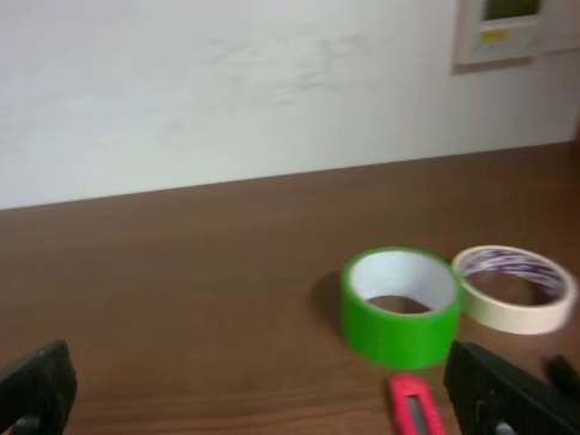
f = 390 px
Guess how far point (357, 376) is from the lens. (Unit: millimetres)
Close to 293 mm.

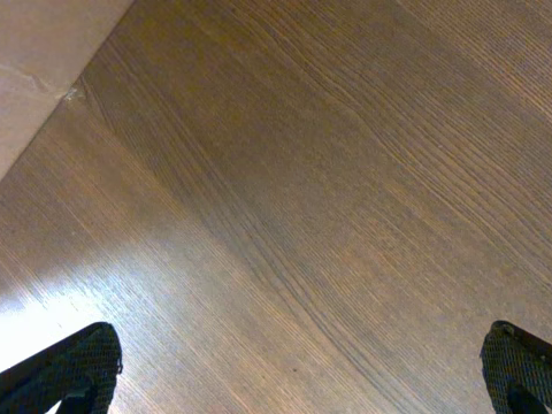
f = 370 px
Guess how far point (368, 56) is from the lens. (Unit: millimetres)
Close to 335 mm.

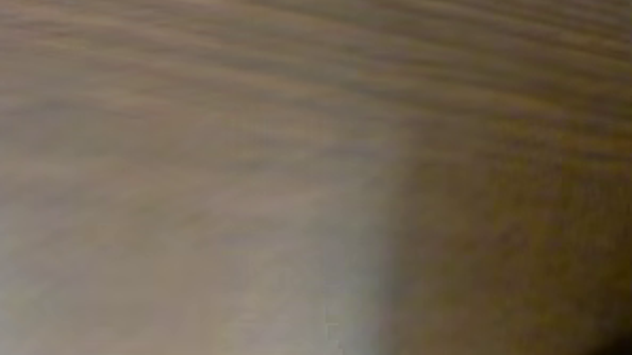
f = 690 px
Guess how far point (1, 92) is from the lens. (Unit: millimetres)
Close to 192 mm.

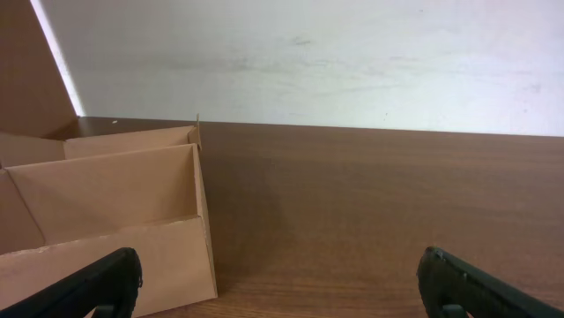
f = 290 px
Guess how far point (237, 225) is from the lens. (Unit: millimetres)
Close to 358 mm.

